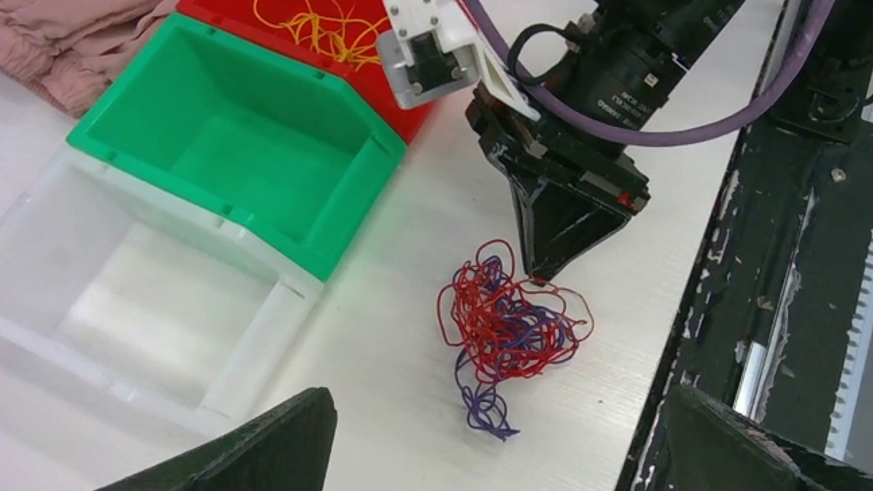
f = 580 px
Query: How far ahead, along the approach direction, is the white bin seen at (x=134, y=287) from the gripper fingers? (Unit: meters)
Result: approximately 0.209 m
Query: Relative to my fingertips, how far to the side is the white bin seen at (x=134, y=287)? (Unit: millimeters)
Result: left by 269 mm
